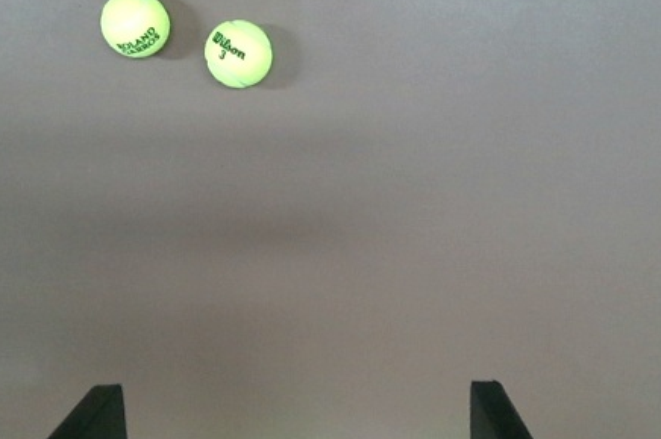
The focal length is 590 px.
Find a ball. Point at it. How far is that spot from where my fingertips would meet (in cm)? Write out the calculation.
Where the fingertips would meet: pixel (298, 392), depth ≈ 16.4 cm
Ball: pixel (137, 24), depth ≈ 58.7 cm
Forward = object depth - fingertip depth = 58.7 - 16.4 = 42.3 cm
Right of the fingertips ≈ -19.0 cm
Down from the fingertips ≈ -21.5 cm
Distance = sqrt(forward^2 + right^2 + down^2) = sqrt(42.3^2 + (-19.0)^2 + (-21.5)^2) = 51.1 cm
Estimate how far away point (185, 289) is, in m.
0.717
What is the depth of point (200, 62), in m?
0.651
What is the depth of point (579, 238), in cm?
66.0
